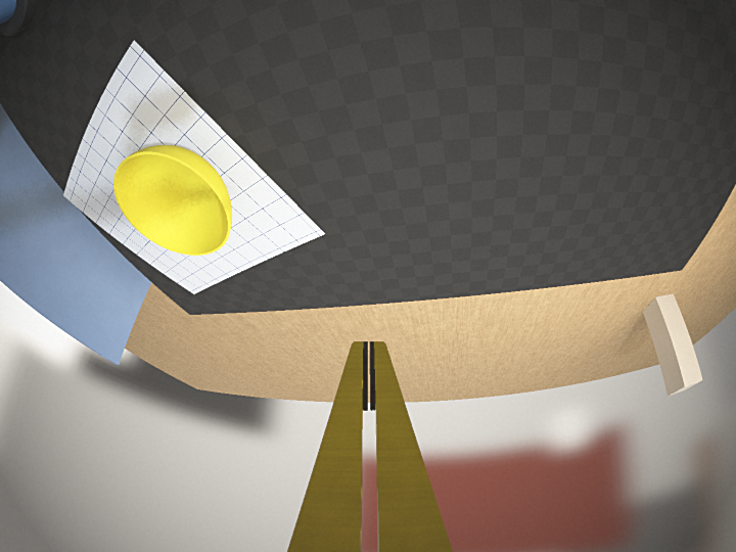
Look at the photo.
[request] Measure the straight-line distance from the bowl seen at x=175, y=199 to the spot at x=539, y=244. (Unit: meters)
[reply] Around 0.468 m, point to point.
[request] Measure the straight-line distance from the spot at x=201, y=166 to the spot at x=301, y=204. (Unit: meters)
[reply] Around 0.123 m, point to point.
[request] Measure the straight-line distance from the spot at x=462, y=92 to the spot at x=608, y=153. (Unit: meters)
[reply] Around 0.177 m, point to point.
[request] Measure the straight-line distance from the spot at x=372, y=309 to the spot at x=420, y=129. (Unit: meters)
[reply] Around 1.849 m, point to point.
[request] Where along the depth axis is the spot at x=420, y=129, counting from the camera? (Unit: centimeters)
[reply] Roughly 25.0 cm.
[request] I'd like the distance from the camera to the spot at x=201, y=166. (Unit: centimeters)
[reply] It's 23.9 cm away.
